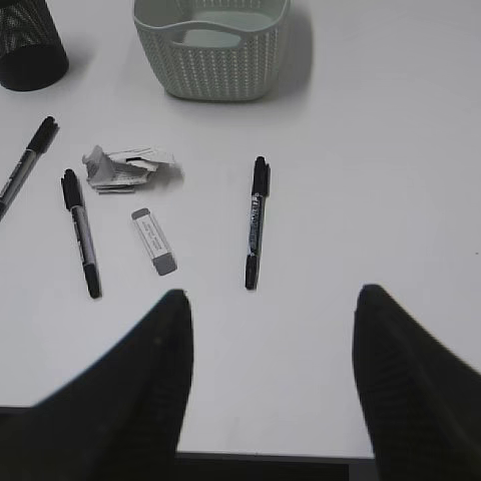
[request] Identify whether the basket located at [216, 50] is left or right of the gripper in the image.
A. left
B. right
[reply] A
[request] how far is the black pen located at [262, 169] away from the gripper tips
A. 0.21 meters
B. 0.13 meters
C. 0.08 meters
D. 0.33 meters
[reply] D
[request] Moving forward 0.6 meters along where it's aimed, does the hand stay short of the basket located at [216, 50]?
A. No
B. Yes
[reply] A
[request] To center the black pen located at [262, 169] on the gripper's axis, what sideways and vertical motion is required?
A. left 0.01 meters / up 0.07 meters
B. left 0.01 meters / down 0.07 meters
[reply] B
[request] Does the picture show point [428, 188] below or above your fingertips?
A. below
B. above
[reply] B
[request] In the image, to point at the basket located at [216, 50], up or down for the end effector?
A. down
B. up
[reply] B
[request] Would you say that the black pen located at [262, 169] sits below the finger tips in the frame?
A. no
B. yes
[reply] A
